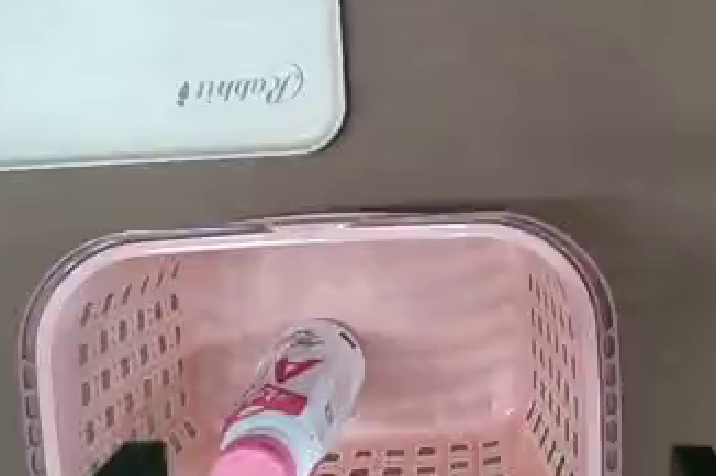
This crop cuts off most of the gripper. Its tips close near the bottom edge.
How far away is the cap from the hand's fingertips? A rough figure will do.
The distance from the fingertips to the cap is 272 millimetres.

